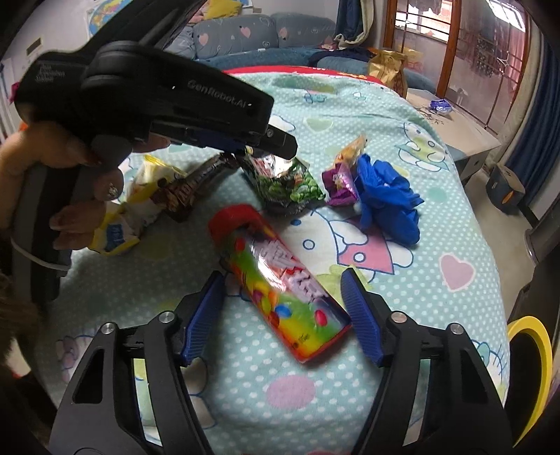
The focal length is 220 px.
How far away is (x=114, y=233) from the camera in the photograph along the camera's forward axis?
11.7 centimetres

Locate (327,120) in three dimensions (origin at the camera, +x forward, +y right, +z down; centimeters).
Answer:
(23.4, 5.7, -12.3)

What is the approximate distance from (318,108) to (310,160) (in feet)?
0.362

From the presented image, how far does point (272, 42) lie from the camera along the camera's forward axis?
1.846 metres

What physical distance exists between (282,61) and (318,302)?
2.118 metres

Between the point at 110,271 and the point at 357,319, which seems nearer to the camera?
the point at 357,319

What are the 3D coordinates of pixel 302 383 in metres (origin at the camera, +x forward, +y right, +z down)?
(0.081, 0.011, 0.076)

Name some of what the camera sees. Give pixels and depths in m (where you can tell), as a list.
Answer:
- yellow-rimmed bin [532, 354]
- sofa [265, 31]
- crumpled blue glove [389, 195]: 0.117 m
- yellow-and-white bag [147, 189]: 0.142 m
- brown bar wrapper [189, 185]: 0.152 m
- red-capped candy tube [280, 284]: 0.094 m

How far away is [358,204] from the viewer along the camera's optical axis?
5.16 inches

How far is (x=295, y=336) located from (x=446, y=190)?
0.636ft

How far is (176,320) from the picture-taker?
0.226 feet

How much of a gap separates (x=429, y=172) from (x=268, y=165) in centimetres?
16.5

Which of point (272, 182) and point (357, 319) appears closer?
point (357, 319)

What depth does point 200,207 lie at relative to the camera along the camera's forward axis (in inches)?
6.18

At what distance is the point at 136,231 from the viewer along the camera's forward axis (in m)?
0.132

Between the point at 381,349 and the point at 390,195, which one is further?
the point at 390,195

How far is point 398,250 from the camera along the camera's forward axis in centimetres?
12.8

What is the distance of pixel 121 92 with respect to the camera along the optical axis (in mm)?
50
